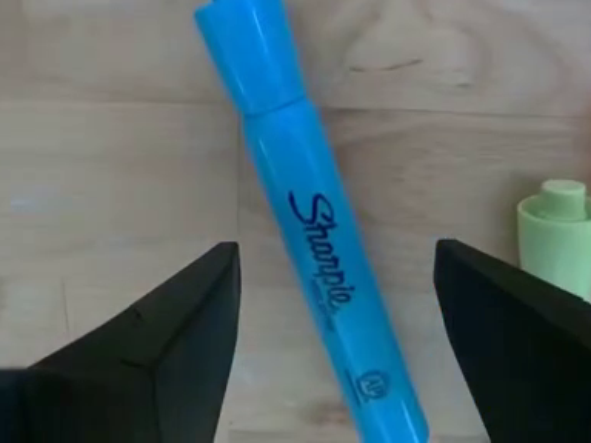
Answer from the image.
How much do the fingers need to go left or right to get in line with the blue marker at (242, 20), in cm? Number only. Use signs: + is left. 1.8
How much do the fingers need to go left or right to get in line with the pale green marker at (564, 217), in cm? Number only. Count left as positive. -4.9
